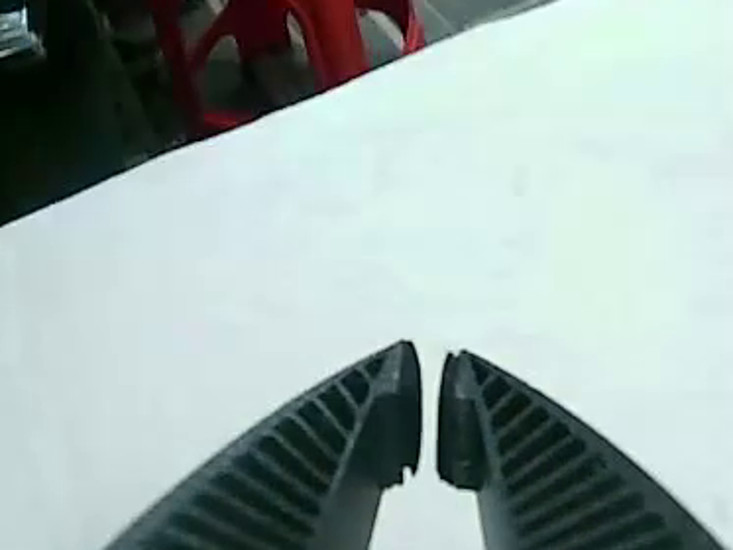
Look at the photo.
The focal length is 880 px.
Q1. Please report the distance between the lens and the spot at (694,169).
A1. approximately 37 cm

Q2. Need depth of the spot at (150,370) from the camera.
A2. approximately 34 cm

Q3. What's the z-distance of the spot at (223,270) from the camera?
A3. approximately 37 cm

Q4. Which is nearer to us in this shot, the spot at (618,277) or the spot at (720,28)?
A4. the spot at (618,277)

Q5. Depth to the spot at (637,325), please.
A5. approximately 32 cm

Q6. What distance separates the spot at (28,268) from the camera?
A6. approximately 38 cm

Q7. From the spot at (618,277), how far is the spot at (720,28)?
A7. approximately 17 cm

